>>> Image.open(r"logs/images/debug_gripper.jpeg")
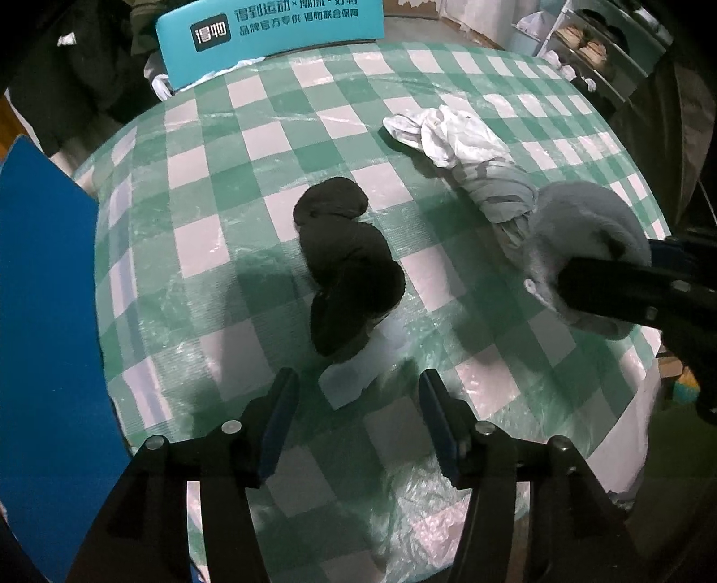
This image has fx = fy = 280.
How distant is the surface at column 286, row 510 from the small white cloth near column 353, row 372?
I get 8.1 centimeters.
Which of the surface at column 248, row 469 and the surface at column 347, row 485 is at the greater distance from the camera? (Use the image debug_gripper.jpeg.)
Probably the surface at column 347, row 485.
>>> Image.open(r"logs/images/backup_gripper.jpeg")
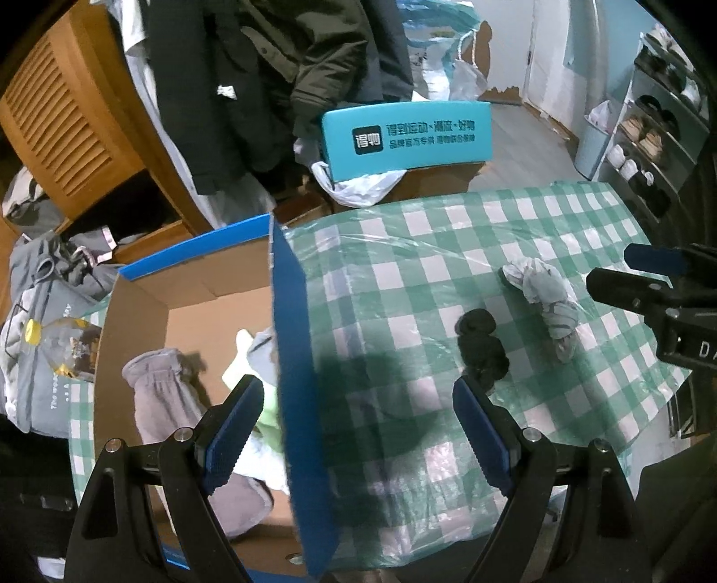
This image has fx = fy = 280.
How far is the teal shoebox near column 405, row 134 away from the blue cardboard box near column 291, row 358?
Close to 43.0 centimeters.
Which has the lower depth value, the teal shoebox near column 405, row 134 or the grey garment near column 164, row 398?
The grey garment sits closer.
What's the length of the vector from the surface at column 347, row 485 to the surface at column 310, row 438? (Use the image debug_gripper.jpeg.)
It's about 3.1 centimeters.
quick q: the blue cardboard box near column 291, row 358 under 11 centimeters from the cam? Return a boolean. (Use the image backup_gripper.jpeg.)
False
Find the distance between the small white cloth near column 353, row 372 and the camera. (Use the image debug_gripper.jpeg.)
It's roughly 12.9 centimeters from the lens.
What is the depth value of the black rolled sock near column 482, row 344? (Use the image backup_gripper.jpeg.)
23.7 centimeters.
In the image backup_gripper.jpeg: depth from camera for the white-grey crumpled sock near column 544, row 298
It's 25.5 centimeters away.
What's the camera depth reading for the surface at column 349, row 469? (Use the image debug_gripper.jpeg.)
Around 11.7 centimeters.
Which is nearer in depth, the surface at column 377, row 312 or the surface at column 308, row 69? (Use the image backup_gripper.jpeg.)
Going with the surface at column 377, row 312.
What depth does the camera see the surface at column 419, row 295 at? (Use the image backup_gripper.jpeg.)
Looks like 29.7 centimeters.
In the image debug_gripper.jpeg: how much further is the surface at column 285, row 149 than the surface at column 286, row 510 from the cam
by 5.8 centimeters
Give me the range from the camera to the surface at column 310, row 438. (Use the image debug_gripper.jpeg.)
11.9 centimeters, roughly.
